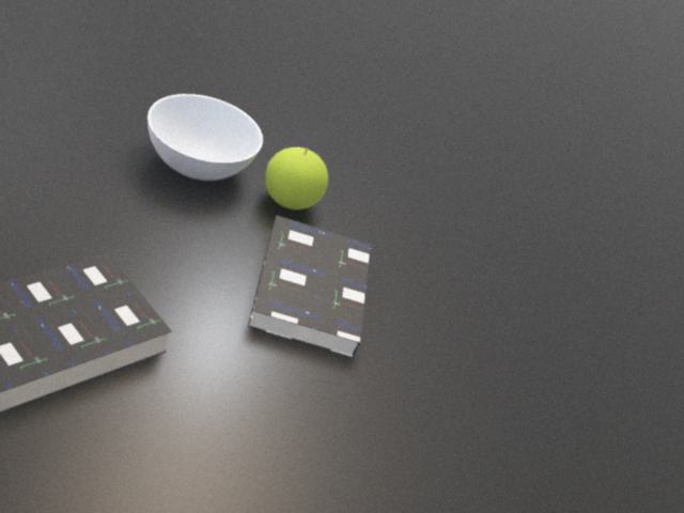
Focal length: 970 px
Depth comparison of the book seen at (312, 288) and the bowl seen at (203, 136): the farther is the bowl.
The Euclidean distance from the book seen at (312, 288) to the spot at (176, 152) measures 0.24 m.
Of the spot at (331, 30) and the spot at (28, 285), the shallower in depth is the spot at (28, 285).
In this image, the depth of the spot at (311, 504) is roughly 0.90 m.
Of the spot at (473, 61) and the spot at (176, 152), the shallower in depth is the spot at (176, 152).
